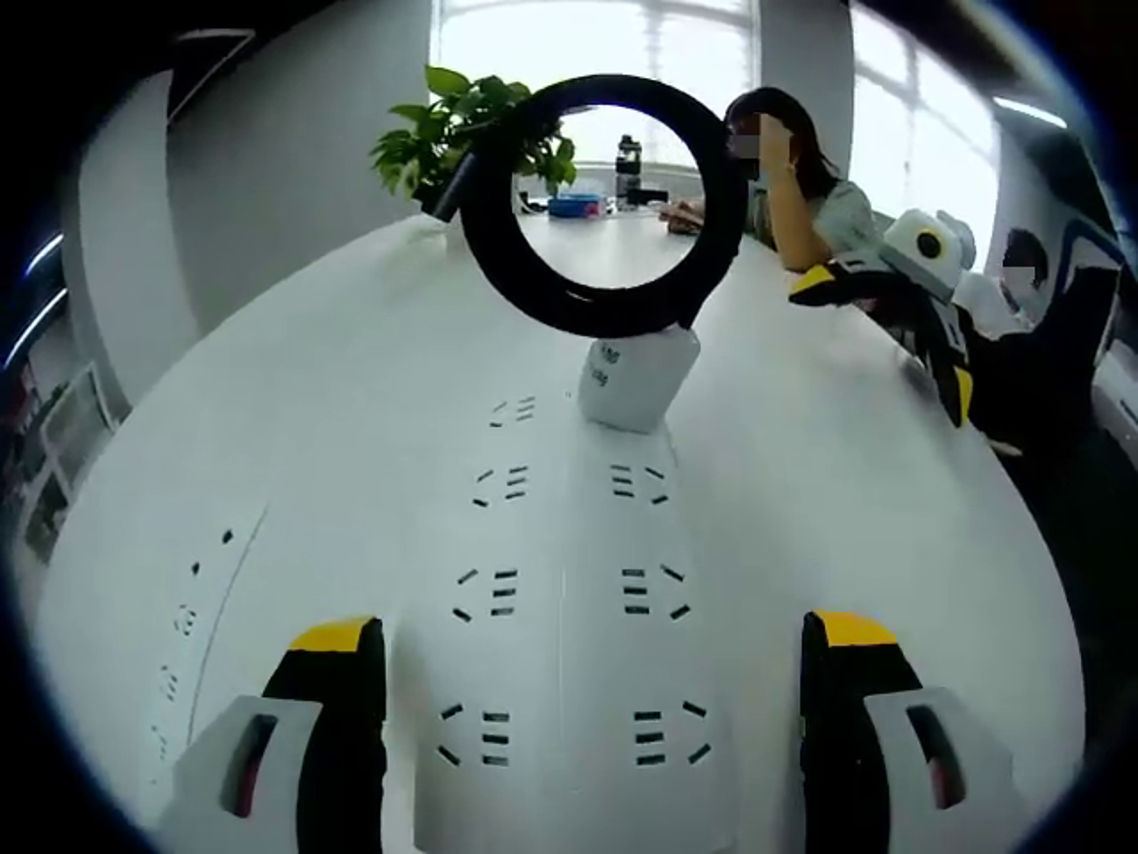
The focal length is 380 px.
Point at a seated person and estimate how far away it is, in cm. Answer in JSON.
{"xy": [795, 180], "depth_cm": 43.5}
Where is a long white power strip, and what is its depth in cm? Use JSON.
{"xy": [566, 614], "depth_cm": 10.5}
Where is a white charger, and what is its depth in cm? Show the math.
Pixel: (637, 374)
Endpoints: (588, 356), (679, 387)
Size in pixels = √((679 − 588)² + (387 − 356)²) = 96 px
True size ≈ 4.0 cm
Distance = focal length × true size ÷ size in pixels = 380 × 4.0 ÷ 96 = 15.8 cm
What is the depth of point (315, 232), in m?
1.384
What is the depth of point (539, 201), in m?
0.887
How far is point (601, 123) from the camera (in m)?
1.430
